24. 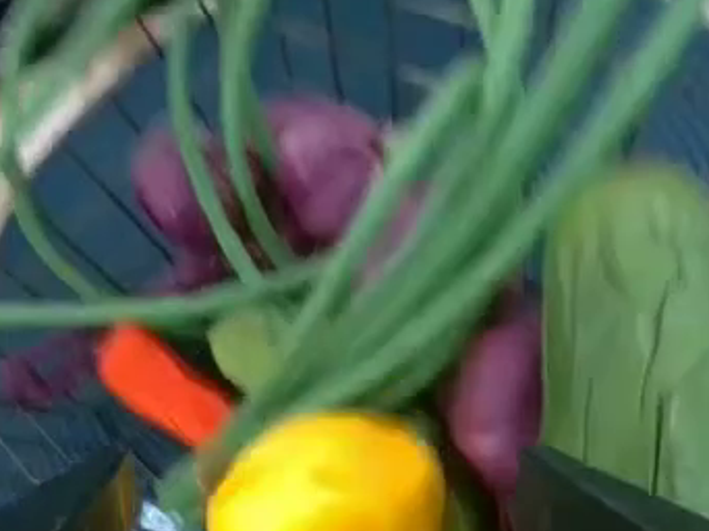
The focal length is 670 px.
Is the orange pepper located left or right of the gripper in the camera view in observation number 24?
left
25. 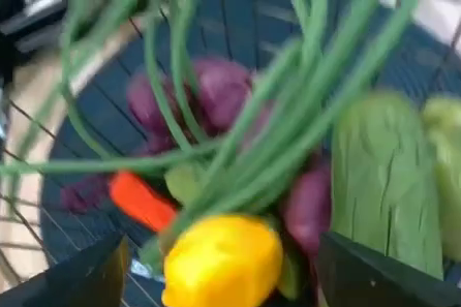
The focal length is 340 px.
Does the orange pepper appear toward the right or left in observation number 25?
left
